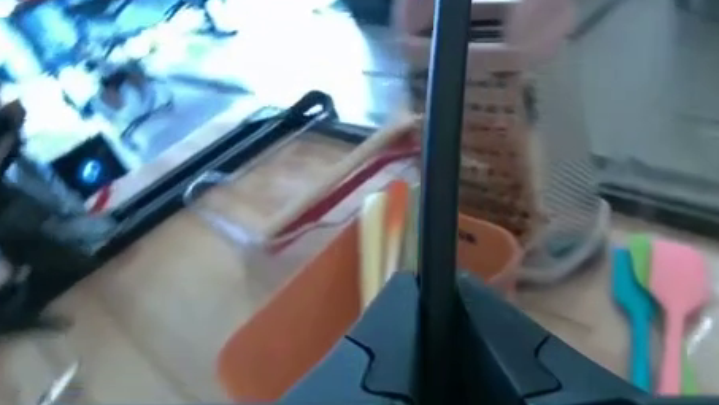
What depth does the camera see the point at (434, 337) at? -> I'd estimate 8.8 cm.
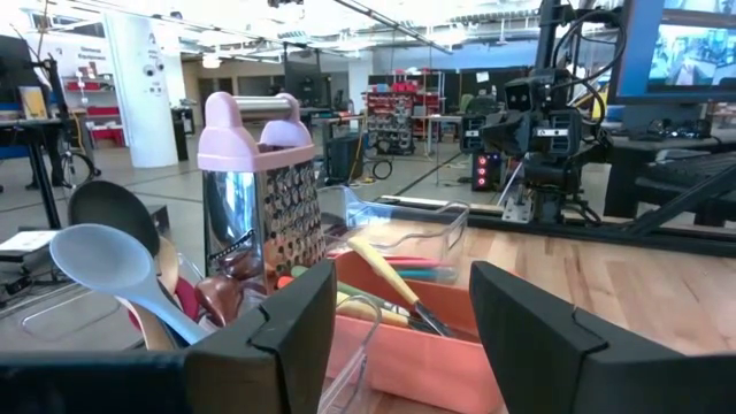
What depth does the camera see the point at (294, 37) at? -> I'd estimate 458.3 cm.
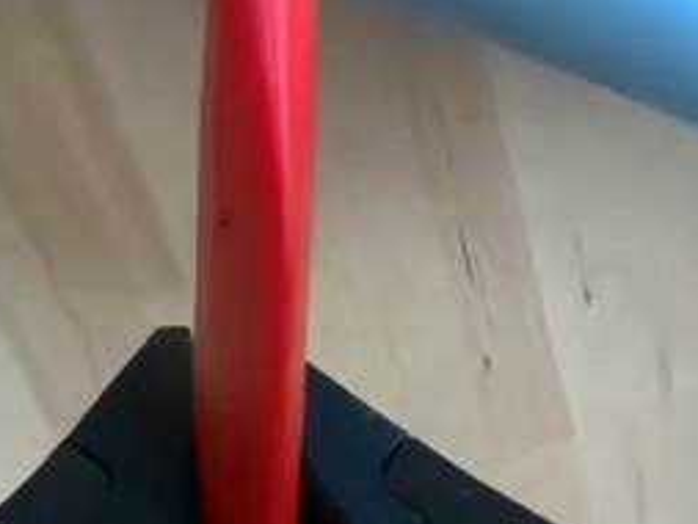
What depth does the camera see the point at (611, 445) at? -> I'd estimate 14.5 cm.
